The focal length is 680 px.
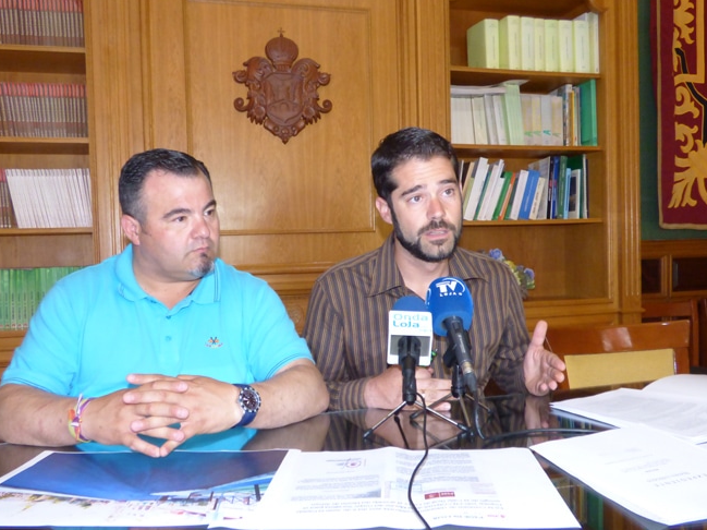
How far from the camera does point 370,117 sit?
2.85 meters

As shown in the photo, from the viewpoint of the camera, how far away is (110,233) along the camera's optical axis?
2.56 metres

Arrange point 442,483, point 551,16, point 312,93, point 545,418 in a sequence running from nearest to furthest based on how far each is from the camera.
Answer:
1. point 442,483
2. point 545,418
3. point 312,93
4. point 551,16

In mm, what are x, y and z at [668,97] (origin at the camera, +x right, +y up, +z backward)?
(1565, 831, -3410)

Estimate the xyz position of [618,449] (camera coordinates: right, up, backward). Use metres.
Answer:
(0.39, -0.27, -1.01)

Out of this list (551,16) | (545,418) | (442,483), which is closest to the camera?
(442,483)

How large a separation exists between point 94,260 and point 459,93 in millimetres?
1706

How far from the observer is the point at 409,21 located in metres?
2.84

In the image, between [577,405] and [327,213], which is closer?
[577,405]

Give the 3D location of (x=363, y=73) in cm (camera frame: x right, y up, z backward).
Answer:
(4, 79, -285)

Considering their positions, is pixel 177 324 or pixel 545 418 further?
pixel 177 324

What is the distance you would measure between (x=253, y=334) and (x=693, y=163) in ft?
9.07

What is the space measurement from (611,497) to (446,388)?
51 centimetres

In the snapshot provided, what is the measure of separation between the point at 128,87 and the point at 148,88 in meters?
0.08

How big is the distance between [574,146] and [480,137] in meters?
0.43

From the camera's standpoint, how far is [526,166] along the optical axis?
335cm

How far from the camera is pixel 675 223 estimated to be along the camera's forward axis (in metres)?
3.47

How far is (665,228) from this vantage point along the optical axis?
3493 mm

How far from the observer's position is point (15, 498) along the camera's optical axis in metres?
0.86

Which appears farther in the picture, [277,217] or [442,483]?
[277,217]

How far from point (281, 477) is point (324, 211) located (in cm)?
200

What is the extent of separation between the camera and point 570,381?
1.81 m

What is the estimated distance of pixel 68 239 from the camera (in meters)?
2.87
